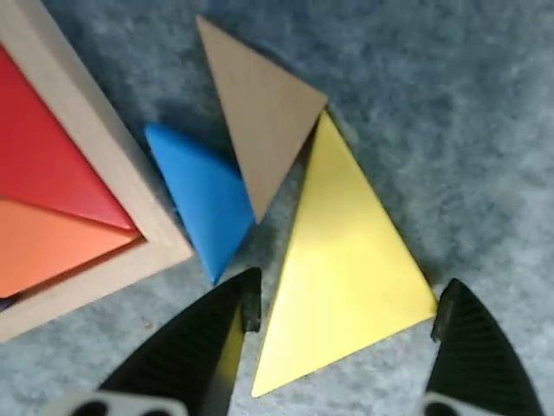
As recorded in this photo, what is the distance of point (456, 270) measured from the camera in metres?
0.121

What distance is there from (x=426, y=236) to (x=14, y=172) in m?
0.114

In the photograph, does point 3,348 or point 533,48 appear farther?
point 3,348

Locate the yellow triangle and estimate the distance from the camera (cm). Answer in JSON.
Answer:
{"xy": [342, 259], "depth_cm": 11.1}

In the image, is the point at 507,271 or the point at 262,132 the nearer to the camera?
the point at 262,132

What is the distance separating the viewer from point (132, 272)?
0.114 meters

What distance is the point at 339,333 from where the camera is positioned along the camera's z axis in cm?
12.1

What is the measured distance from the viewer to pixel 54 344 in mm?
138

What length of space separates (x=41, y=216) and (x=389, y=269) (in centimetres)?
9.7

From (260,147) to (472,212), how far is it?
65mm

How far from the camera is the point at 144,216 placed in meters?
0.105

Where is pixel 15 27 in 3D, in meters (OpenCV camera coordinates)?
(-0.060, -0.040, 0.086)

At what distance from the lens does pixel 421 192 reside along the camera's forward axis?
11.1 cm

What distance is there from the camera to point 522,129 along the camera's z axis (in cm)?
10.3

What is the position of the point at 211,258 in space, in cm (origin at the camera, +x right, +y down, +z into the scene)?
(-2.1, 1.4, 11.0)

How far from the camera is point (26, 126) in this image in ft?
0.312

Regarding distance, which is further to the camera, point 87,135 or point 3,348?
point 3,348

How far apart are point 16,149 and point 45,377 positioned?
0.306ft

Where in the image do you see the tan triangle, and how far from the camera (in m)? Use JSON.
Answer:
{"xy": [260, 113], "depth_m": 0.092}
